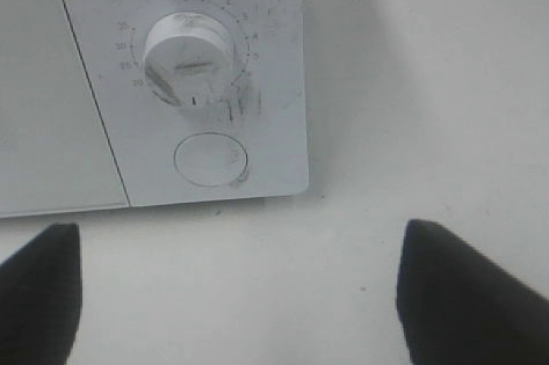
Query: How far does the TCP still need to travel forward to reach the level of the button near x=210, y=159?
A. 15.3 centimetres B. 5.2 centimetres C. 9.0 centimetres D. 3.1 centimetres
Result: A.
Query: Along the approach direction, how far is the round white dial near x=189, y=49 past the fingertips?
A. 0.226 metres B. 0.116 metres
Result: B.
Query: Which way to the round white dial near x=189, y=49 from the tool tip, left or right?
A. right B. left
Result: B.
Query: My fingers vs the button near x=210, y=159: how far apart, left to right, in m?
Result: 0.011 metres to the left.
